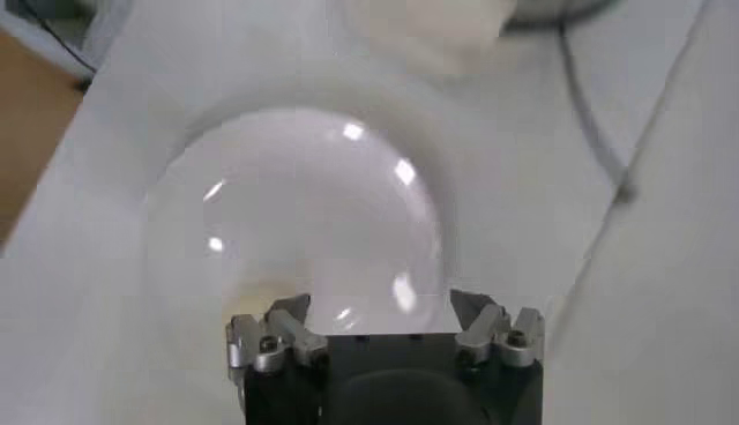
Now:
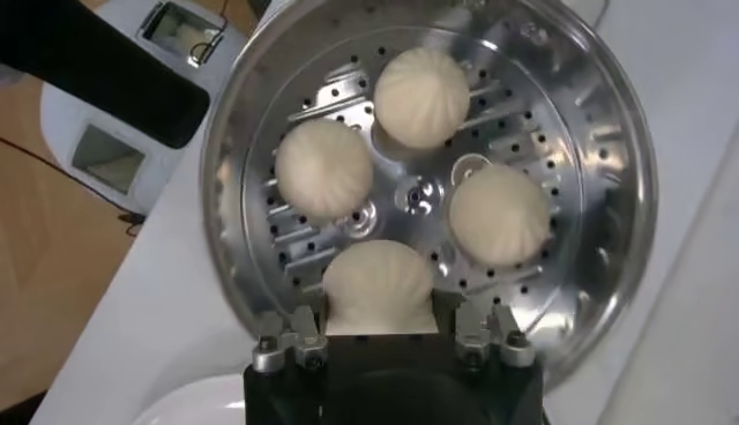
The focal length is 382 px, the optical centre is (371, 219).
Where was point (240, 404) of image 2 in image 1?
[280, 163]
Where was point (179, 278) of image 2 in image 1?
[205, 28]
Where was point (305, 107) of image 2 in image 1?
out of view
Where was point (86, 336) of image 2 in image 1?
[93, 86]
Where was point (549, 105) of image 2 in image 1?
out of view
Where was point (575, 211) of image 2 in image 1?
out of view
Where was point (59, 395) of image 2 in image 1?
[64, 152]
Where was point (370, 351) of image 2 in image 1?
on the gripper
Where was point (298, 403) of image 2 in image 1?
on the gripper
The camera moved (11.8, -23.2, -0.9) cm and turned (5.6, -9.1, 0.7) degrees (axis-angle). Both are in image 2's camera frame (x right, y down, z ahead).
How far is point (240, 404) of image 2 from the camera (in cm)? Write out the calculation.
Same point in image 1: (280, 163)
Lens distortion: small
Without the rotation = (280, 163) rotated by (-5.6, 9.1, -0.7) degrees = (342, 202)
Parallax in y = 202 − 404 = -202 px
Pixels from centre = 202 − 219 = -17 px
Depth = (focal length × move down − pixels from centre × move ahead) / parallax = (382 × (-23.2) − (-17) × (-0.9)) / (-202) = (-8862.4 − 15.3) / (-202) = -8877.7 / (-202) = 43.9 cm
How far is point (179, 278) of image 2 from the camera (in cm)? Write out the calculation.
Same point in image 1: (205, 28)
Lens distortion: small
Without the rotation = (205, 28) rotated by (-5.6, 9.1, -0.7) degrees = (276, 83)
Parallax in y = 83 − 278 = -195 px
Pixels from centre = 83 − 219 = -136 px
Depth = (focal length × move down − pixels from centre × move ahead) / parallax = (382 × (-23.2) − (-136) × (-0.9)) / (-195) = (-8862.4 − 122.4) / (-195) = -8984.8 / (-195) = 46.1 cm
